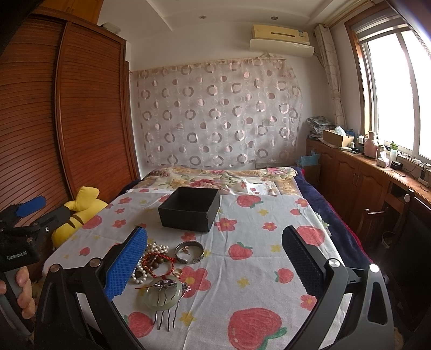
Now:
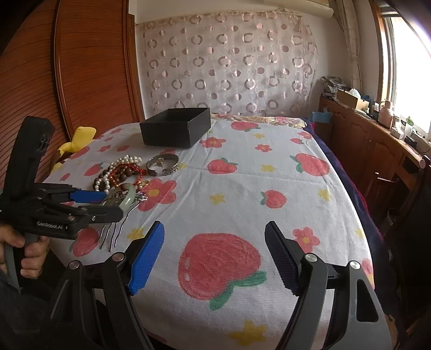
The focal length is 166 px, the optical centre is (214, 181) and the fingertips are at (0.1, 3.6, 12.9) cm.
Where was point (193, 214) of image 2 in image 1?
[228, 297]
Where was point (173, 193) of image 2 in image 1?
[207, 280]
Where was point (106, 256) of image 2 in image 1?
[166, 335]
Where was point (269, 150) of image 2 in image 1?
[275, 228]
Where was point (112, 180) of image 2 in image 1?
[147, 269]
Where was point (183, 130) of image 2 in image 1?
[202, 219]
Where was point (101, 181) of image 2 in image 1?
[137, 269]
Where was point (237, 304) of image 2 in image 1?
[272, 348]
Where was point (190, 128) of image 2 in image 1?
[208, 217]
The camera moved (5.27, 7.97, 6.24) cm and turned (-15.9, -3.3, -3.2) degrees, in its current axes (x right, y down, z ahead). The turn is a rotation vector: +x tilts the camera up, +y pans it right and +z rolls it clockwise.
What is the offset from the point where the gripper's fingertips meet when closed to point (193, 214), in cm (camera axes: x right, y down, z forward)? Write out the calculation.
Match in image 1: (228, 297)
Lens distortion: noticeable, but triangulation still works here
Without the rotation = (228, 297) rotated by (15.9, 3.3, 3.2) degrees = (231, 239)
Shift in x = 231 - 193 = 38 px
Pixels from centre = 231 - 214 = 17 px
Depth = (focal length × move right - pixels from centre × move ahead) / shift = (166 × 5.27 - 17 × 6.24) / 38 = (874.82 - 106.08) / 38 = 768.74 / 38 = 20.2 cm
Right of the camera ≈ -2.7 cm
Down from the camera ≈ 4.1 cm
Offset = (right, down, depth) - fingertips = (-2.7, 4.1, 20.2) - (0.1, 3.6, 12.9) = (-2.8, 0.5, 7.3) cm
Between the fingers? no
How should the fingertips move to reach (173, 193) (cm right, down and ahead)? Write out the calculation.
Match in image 1: (207, 280)
Lens distortion: noticeable, but triangulation still works here
Without the rotation = (207, 280) rotated by (15.9, 3.3, 3.2) degrees = (213, 225)
Shift in x = 213 - 173 = 40 px
Pixels from centre = 213 - 214 = -1 px
Depth = (focal length × move right - pixels from centre × move ahead) / shift = (166 × 5.27 - (-1) × 6.24) / 40 = (874.82 - (-6.24)) / 40 = 881.06 / 40 = 22.0 cm
Right of the camera ≈ -5.6 cm
Down from the camera ≈ 1.5 cm
Offset = (right, down, depth) - fingertips = (-5.6, 1.5, 22.0) - (0.1, 3.6, 12.9) = (-5.7, -2.1, 9.1) cm
Between the fingers? no
